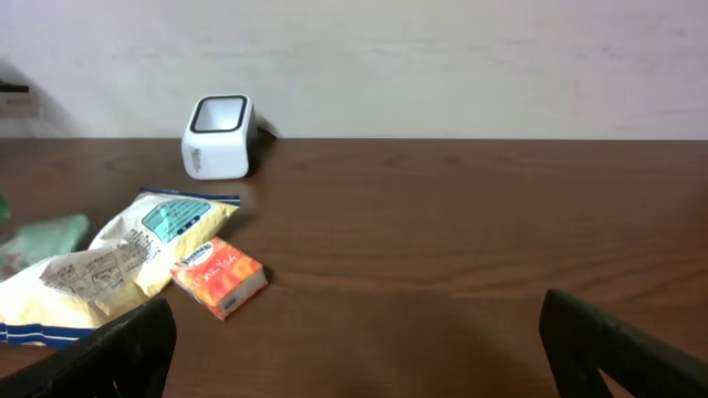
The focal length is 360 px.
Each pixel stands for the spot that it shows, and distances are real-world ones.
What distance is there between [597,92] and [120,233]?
66.1cm

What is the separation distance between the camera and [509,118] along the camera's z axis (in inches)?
22.85

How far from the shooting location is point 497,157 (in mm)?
545

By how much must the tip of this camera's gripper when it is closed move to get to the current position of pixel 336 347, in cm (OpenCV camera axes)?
(-1.0, 8.0, 18.0)

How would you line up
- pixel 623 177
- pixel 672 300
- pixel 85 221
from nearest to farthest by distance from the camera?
pixel 672 300
pixel 85 221
pixel 623 177

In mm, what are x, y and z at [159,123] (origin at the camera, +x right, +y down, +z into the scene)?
(-338, -132, 633)

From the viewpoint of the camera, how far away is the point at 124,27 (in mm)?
543

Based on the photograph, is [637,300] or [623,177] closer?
[637,300]

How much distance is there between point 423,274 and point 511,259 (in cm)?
9.2

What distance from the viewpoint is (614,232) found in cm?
38.3

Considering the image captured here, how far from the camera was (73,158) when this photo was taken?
1.923 feet

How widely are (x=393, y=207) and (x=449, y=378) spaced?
220 mm

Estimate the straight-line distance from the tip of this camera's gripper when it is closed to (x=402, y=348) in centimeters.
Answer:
19.8

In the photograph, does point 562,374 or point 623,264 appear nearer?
point 562,374

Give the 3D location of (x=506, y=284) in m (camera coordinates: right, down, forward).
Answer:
(0.141, 0.079, 0.324)

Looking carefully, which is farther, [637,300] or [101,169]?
[101,169]

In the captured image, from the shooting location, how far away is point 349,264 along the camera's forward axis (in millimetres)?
353

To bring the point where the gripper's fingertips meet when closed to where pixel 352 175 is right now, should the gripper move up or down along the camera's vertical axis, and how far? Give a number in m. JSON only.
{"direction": "up", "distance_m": 0.067}

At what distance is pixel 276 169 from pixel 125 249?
0.249 metres

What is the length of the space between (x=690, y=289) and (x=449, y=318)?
0.220m

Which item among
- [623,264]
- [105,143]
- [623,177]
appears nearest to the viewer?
[623,264]

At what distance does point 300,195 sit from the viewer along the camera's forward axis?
46.8 cm

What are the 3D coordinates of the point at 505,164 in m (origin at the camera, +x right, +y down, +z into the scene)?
(0.227, -0.049, 0.527)

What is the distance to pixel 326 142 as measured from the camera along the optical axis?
0.616 metres

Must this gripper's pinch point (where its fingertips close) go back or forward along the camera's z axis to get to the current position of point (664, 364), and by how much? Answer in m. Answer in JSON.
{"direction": "back", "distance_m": 0.035}

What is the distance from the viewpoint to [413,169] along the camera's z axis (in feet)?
1.701

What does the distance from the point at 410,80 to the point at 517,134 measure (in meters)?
0.202
